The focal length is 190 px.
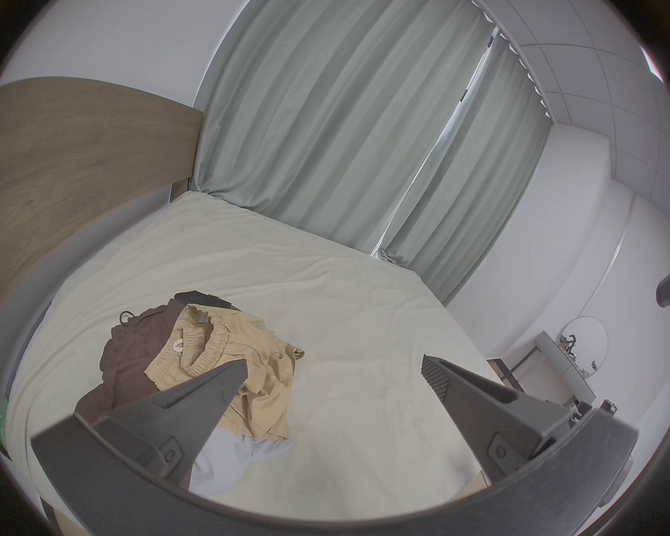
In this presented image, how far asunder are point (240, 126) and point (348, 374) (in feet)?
4.307

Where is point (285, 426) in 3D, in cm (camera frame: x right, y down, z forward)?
(-9.5, 31.4, 30.1)

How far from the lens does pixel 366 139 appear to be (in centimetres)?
104.5

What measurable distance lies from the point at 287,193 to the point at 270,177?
16.0 centimetres

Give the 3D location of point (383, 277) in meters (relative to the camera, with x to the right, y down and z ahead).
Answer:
(0.324, 0.066, 1.255)

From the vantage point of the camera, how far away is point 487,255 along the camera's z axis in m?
1.833

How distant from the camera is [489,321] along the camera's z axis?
1754 millimetres

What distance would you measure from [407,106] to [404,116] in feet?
0.251

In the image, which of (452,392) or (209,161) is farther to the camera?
(209,161)

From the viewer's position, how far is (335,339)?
593 mm

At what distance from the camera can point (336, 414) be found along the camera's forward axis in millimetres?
386

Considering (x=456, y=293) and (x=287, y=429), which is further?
(x=456, y=293)

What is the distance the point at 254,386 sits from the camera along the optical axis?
27.6 cm

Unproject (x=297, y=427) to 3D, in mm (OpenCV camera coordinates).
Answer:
(-78, 337, 323)

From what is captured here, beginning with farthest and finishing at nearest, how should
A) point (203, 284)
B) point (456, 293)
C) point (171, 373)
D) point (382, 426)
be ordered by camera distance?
point (456, 293), point (203, 284), point (382, 426), point (171, 373)

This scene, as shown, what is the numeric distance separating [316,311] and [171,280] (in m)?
0.476

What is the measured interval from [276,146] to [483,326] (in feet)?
8.595

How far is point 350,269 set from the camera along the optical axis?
111.8 cm

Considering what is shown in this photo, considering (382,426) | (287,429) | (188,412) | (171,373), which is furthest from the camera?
(382,426)

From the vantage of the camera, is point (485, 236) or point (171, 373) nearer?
point (171, 373)

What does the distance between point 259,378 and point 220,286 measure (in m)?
0.352

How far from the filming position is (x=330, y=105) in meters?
0.912

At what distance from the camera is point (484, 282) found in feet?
6.041
